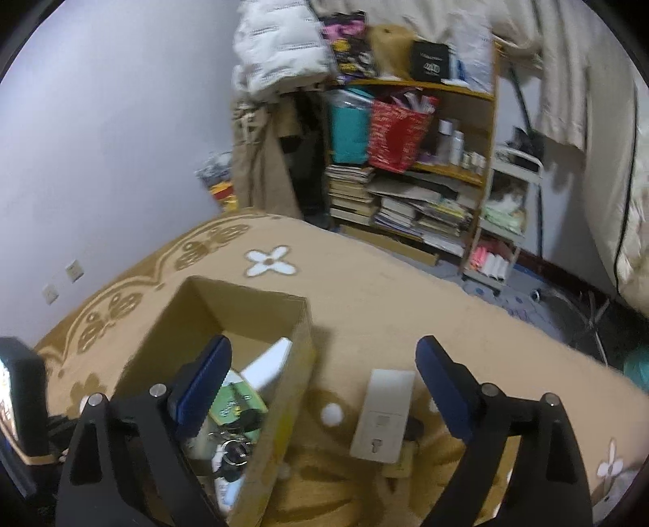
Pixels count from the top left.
Q: The small white ball @ column 332, row 413 — depth?
A: Roughly 233 mm.
Q: is pixel column 413, row 205 behind pixel column 442, row 152 depth-wise
Yes or no?
A: Yes.
Q: Estimate how far from the lens pixel column 126, row 179 is.
A: Roughly 844 mm.
